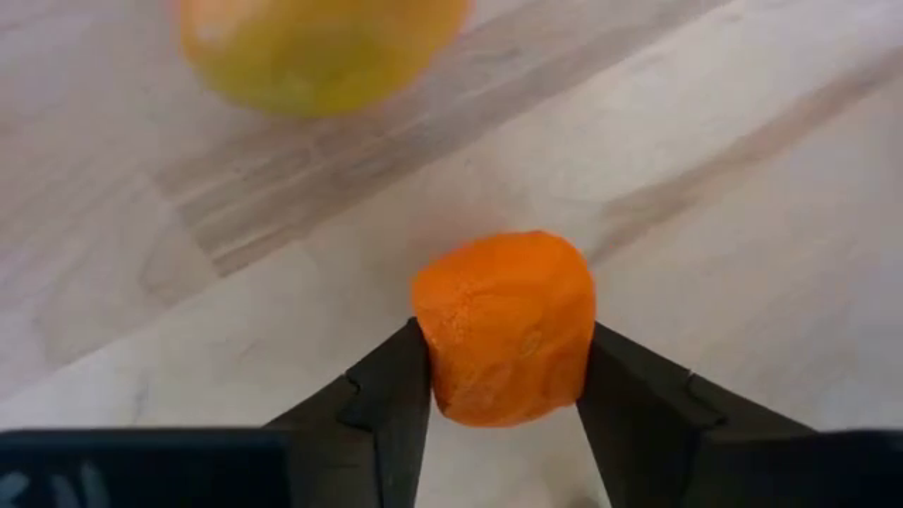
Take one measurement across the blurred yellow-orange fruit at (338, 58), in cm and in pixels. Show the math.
Real size ≈ 3.9 cm
Endpoints: (186, 58), (432, 58)
Apparent size = 432 - 186 = 246 px
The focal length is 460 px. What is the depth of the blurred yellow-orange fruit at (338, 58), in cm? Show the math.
Depth = focal length × real size / apparent size = 460 × 3.9 / 246 = 7.3 cm
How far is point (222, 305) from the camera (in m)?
0.106
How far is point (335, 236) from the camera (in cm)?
11.1
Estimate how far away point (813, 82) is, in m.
0.143
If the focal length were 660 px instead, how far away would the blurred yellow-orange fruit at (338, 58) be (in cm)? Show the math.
Depth = focal length × real size / apparent size = 660 × 3.9 / 246 = 10.5 cm
